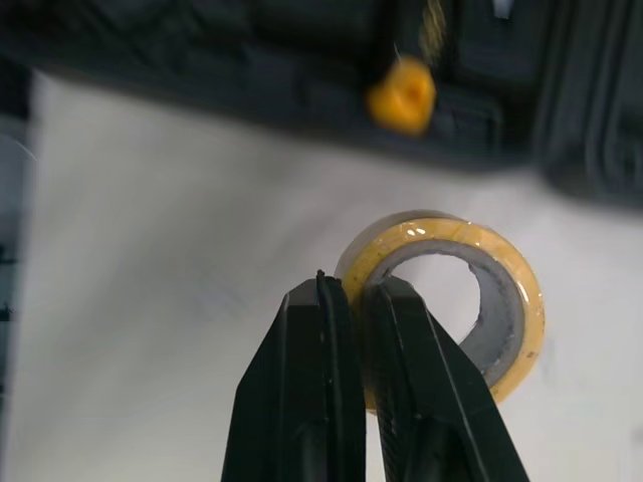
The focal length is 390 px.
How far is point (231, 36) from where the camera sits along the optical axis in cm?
13.7

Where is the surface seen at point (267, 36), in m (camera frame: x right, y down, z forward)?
(-0.019, -0.072, 0.138)

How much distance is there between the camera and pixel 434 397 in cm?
6.0

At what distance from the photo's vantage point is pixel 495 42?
0.449 ft

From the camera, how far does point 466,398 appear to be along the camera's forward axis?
0.061 meters

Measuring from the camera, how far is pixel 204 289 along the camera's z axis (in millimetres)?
149

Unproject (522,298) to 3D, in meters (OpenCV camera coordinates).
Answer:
(0.046, 0.013, 0.090)

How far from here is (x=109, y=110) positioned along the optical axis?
0.148 meters

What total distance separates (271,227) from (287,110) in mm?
43

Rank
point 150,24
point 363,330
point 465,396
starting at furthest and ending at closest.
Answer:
point 150,24 → point 363,330 → point 465,396

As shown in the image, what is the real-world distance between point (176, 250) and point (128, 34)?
7.6cm

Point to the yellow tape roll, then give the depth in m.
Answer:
(442, 236), 0.088 m

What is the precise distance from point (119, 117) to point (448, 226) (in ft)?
0.419

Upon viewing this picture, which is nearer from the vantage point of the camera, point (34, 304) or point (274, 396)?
point (274, 396)

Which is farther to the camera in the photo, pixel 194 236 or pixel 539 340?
pixel 194 236

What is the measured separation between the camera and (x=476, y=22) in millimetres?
136

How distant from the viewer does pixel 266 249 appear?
151 millimetres

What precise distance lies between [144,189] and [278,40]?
7.3cm
